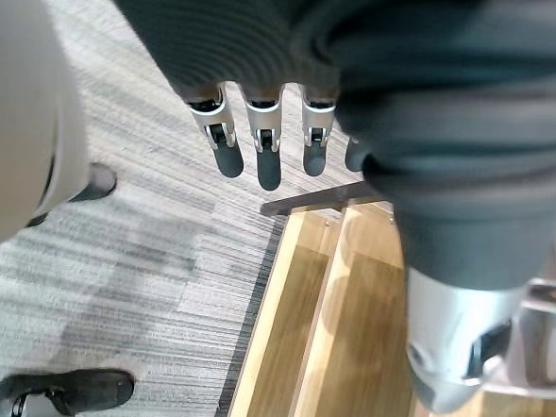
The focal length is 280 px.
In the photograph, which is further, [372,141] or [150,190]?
[150,190]

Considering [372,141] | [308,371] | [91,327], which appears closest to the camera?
[372,141]

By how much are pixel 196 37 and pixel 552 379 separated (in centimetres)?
33.2

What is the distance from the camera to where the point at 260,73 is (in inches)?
3.02

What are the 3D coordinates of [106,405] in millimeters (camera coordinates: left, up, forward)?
(270, -310, 446)

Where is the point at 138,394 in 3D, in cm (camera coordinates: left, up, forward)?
(24.0, -32.2, 48.8)

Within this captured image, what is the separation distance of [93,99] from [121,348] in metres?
0.423

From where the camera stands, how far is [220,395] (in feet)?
1.798

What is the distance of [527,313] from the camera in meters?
0.233

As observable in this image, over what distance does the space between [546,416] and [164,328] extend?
1.775ft

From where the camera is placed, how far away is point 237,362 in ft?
1.864

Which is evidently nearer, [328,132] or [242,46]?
[242,46]

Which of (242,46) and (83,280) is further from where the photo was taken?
(83,280)

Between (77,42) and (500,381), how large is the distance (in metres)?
0.715

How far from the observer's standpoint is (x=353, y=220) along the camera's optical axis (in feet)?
1.222

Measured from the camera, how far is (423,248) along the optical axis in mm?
61

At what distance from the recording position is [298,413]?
0.333 metres

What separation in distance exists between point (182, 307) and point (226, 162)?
0.445 meters

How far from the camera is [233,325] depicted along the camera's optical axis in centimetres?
57.1

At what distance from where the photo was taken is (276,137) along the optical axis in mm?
159

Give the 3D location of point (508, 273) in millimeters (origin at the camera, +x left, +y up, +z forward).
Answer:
(-45, -13, 54)

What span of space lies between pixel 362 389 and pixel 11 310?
0.512 m

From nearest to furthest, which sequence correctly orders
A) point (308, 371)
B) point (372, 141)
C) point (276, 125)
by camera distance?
point (372, 141) < point (276, 125) < point (308, 371)
